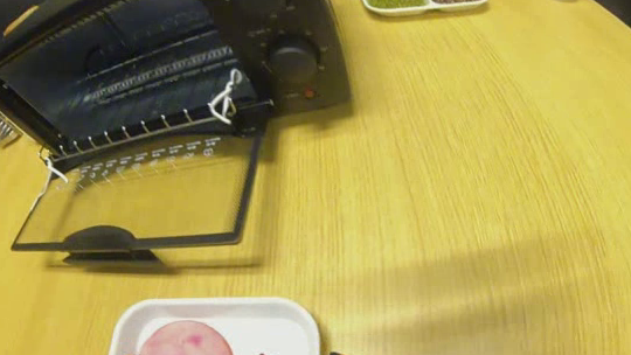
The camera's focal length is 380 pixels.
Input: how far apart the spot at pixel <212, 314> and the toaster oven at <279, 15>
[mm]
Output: 229 mm.
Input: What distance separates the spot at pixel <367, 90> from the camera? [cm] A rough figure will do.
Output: 33 cm.
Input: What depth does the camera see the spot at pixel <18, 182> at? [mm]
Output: 422 mm.
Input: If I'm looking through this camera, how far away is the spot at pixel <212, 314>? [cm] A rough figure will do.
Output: 22 cm.
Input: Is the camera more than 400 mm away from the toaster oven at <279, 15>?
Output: No.
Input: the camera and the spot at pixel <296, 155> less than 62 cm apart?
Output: Yes.
